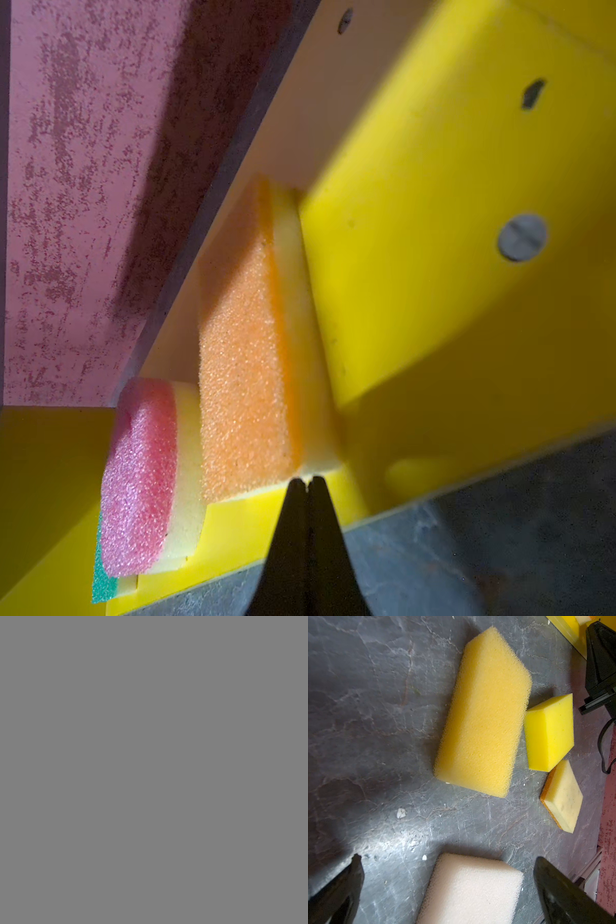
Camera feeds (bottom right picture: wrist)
What do the fingertips have to move, sideways, up/down and forward/back, to reach the cream sponge at (471,890), in cm? Roughly is fine. Right 2 cm / down 6 cm / forward 2 cm
